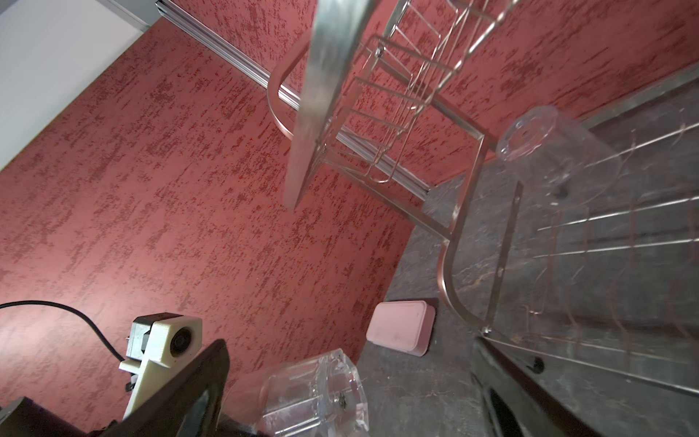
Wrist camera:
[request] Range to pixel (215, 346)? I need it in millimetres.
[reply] 87 millimetres or so.
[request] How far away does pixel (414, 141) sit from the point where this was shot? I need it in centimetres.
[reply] Approximately 68.8 centimetres.
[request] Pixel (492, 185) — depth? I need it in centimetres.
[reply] Depth: 52.2 centimetres.
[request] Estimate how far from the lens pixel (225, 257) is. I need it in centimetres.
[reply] It's roughly 65.3 centimetres from the lens.
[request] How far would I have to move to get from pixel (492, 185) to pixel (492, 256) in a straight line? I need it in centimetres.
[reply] 17.1 centimetres or so.
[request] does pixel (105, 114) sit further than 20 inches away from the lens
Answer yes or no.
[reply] yes
